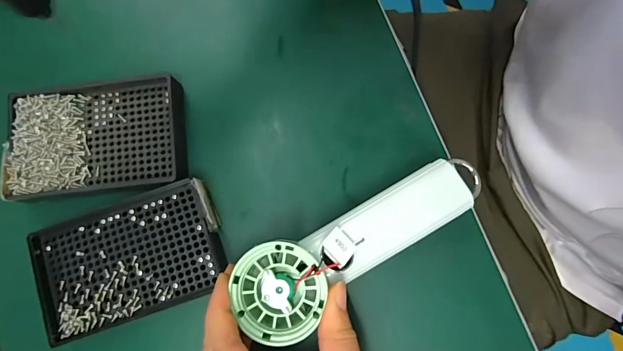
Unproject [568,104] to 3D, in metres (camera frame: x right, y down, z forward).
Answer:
(0.221, -0.061, 0.312)

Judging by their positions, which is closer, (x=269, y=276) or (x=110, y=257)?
(x=269, y=276)

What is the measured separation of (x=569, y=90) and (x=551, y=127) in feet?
0.128

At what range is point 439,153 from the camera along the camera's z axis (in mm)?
283

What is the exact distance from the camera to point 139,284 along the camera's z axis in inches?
10.37

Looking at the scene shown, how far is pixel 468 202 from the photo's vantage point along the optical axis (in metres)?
0.245

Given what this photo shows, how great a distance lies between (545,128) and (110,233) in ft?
1.298

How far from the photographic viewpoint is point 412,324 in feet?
0.958

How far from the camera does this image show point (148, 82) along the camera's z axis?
0.287 m

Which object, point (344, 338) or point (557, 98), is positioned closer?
point (344, 338)

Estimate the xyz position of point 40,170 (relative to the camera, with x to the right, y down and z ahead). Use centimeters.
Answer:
(-21.7, -0.4, 27.2)

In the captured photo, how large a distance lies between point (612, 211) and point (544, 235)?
136mm

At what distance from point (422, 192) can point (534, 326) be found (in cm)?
29.6

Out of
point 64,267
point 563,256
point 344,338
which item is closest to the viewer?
point 344,338

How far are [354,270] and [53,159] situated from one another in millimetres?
251

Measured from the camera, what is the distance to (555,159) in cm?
33.2

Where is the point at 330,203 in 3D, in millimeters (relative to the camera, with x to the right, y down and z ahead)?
(15, 23, 284)

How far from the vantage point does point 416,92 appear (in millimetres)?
300

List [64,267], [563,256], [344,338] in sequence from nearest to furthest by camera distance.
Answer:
1. [344,338]
2. [64,267]
3. [563,256]

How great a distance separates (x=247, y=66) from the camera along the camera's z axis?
1.009ft

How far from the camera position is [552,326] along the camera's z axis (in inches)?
16.43

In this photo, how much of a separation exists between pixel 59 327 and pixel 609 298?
0.529 meters
